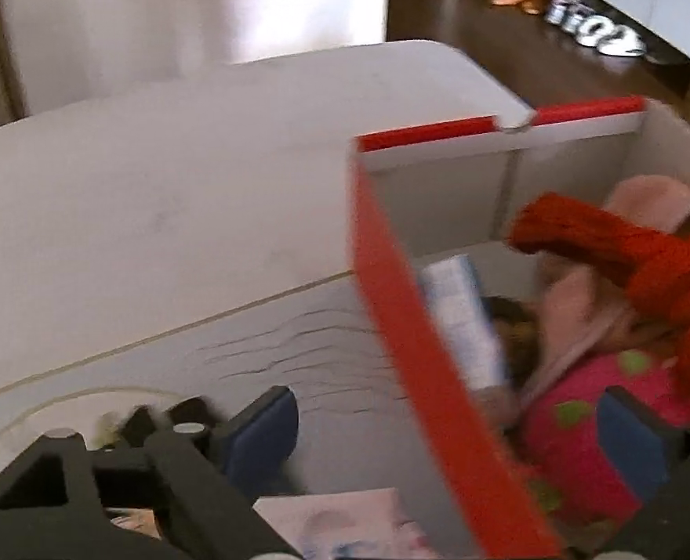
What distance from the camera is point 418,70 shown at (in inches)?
21.88

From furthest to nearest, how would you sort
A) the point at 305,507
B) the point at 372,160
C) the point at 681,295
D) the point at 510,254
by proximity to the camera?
the point at 510,254, the point at 372,160, the point at 305,507, the point at 681,295

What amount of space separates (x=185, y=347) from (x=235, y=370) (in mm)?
37

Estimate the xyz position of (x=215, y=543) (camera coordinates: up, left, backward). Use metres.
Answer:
(-0.033, 0.017, -0.068)

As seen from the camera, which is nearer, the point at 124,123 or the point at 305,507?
the point at 305,507

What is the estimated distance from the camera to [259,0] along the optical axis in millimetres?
1200

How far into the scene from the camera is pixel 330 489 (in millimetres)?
297

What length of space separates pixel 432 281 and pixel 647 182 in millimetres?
163

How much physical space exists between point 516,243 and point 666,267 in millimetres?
105

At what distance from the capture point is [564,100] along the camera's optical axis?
6.192 ft

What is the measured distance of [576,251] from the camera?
0.987 feet

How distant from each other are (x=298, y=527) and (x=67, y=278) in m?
0.243

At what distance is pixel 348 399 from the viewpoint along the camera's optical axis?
1.092ft

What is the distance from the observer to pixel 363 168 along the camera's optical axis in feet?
0.960

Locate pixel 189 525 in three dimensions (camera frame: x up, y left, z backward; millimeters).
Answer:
(-34, 23, -75)

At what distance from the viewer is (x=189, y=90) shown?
0.535 metres

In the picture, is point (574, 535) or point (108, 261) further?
point (108, 261)

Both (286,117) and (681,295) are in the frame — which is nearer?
(681,295)

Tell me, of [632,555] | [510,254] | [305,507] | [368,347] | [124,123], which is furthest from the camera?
[124,123]

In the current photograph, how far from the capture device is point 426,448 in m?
0.312

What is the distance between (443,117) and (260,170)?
0.561 ft

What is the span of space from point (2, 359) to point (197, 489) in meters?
0.341

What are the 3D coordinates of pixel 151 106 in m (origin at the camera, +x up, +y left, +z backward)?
(0.160, 0.187, -0.519)
